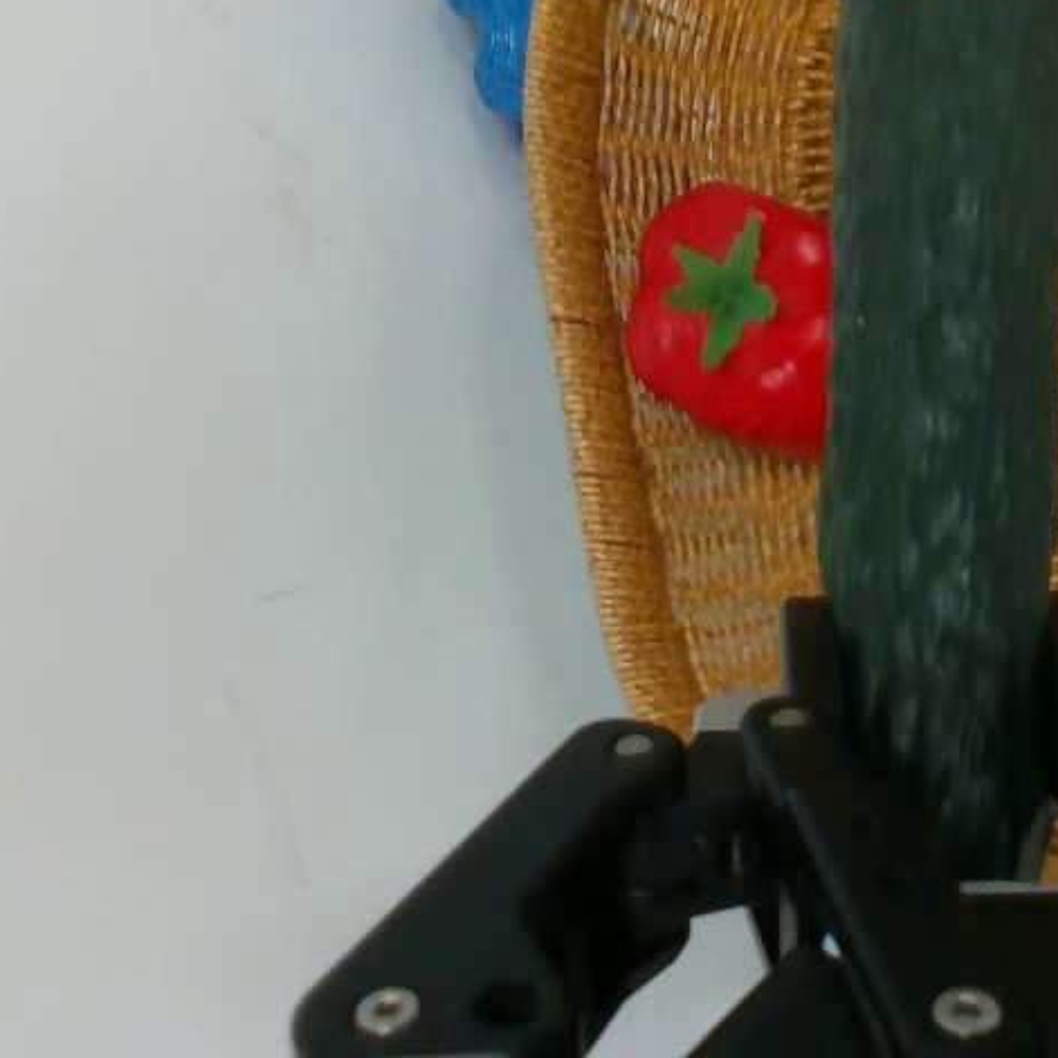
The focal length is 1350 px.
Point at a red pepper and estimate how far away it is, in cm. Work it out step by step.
Pixel: (731, 333)
Edge pixels: (717, 429), (758, 195)
Apparent size = √((758 − 717)² + (429 − 195)²) = 238 px
Physical size ≈ 6.4 cm
Depth = focal length × physical size ÷ apparent size = 1350 × 6.4 ÷ 238 = 36.3 cm
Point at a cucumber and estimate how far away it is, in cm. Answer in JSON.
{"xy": [960, 70], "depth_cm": 15.7}
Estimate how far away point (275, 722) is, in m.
0.517
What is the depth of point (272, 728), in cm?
51.7
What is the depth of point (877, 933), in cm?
10.3
